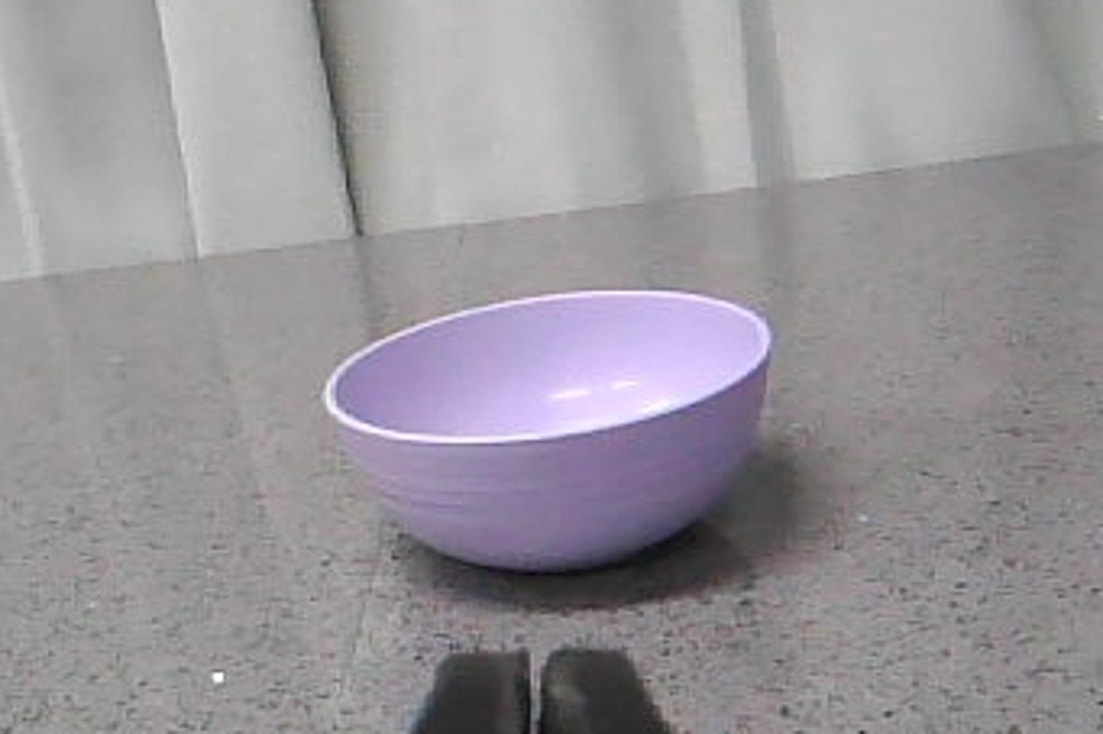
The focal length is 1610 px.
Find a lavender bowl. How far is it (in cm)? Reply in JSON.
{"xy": [486, 402], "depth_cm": 52.9}
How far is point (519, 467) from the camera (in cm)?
41.9
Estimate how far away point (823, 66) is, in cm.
92.5
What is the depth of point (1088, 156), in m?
0.89
